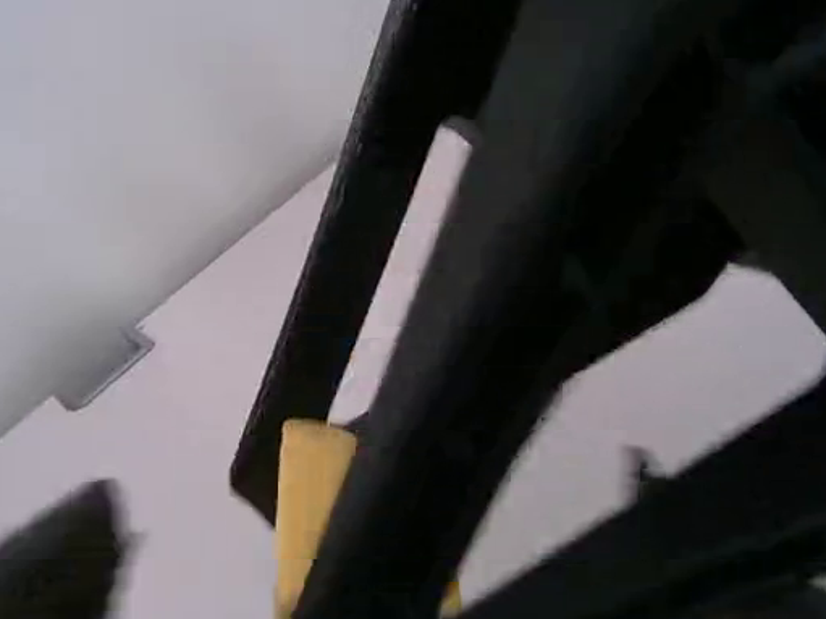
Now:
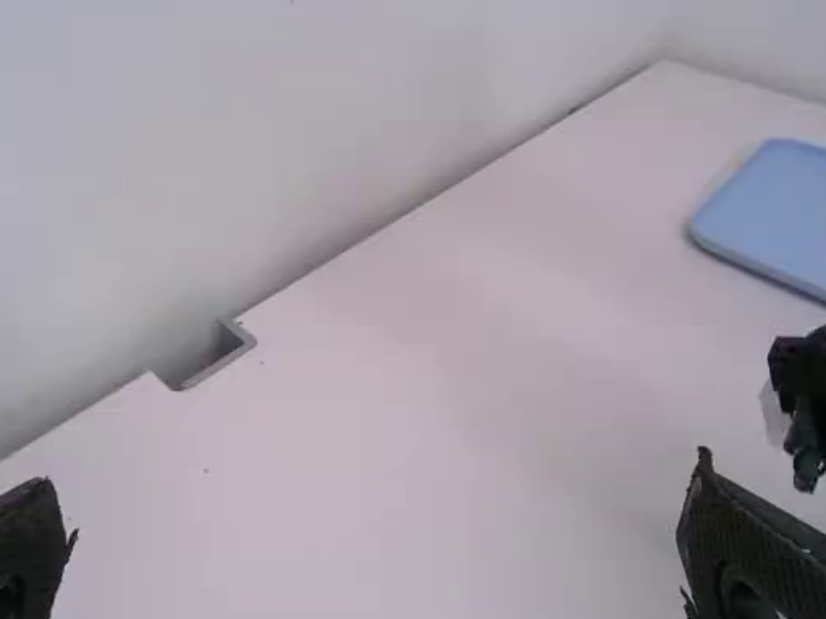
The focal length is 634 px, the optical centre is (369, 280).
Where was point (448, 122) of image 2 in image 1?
[345, 59]
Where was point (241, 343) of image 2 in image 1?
[139, 348]
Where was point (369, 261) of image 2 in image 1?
[277, 230]
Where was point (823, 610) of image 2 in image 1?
on the gripper
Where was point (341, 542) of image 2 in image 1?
[208, 541]
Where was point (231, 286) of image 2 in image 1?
[132, 291]
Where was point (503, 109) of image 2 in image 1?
hidden
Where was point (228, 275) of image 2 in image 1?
[123, 281]
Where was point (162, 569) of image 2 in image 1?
hidden
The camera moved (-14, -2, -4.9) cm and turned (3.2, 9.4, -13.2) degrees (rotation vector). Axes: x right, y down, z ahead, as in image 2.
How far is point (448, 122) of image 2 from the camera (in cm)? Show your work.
In image 1: (345, 59)
Lens distortion: small
With the camera's turn undone = (345, 59) rotated by (-3.2, -9.4, 13.2) degrees = (289, 84)
Parallax in x = 289 - 448 = -159 px
Pixels from centre = 289 - 369 = -80 px
Depth = (focal length * move right - pixels from centre * move ahead) / parallax = (634 * (-14) - (-80) * (-4.9)) / (-159) = (-8876 - 392) / (-159) = -9268 / (-159) = 58.3 cm
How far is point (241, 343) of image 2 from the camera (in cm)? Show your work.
In image 1: (139, 348)
Lens distortion: small
With the camera's turn undone = (139, 348) rotated by (-3.2, -9.4, 13.2) degrees = (-3, 319)
Parallax in x = -3 - 241 = -244 px
Pixels from centre = -3 - 369 = -372 px
Depth = (focal length * move right - pixels from centre * move ahead) / parallax = (634 * (-14) - (-372) * (-4.9)) / (-244) = (-8876 - 1822.8) / (-244) = -10698.8 / (-244) = 43.8 cm
